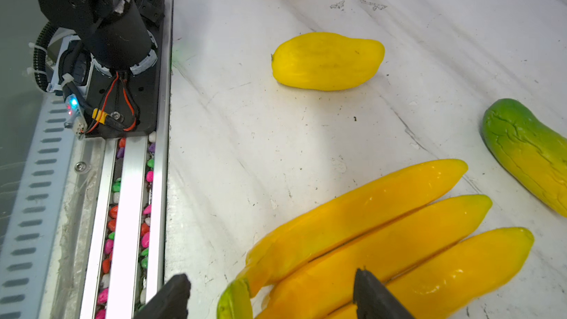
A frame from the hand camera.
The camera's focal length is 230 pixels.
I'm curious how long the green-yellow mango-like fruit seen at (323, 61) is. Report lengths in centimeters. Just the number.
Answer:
11.7
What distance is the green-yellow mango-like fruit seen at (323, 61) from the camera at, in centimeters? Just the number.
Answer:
24.2
